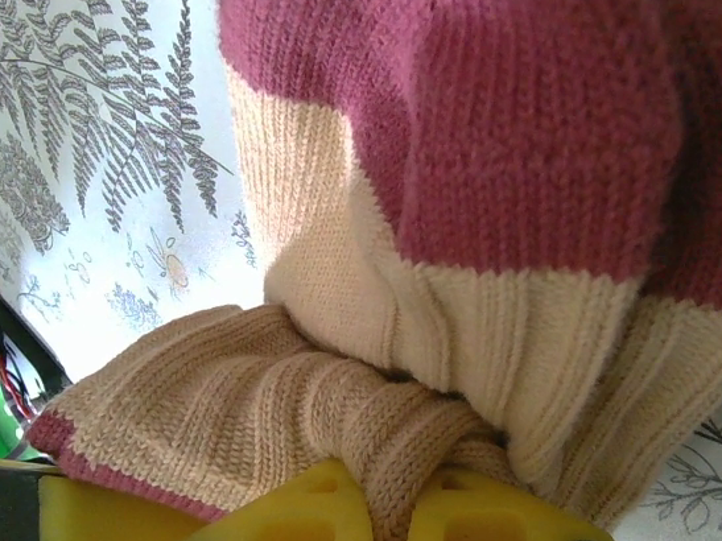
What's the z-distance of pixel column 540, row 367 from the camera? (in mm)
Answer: 66 mm
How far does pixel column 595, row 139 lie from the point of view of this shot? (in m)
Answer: 0.049 m
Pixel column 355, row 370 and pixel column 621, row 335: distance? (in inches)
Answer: 1.7 in
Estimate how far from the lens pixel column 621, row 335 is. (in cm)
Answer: 6.2 cm
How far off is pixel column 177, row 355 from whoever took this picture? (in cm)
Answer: 9.5 cm
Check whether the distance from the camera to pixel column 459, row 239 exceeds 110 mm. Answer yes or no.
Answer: no
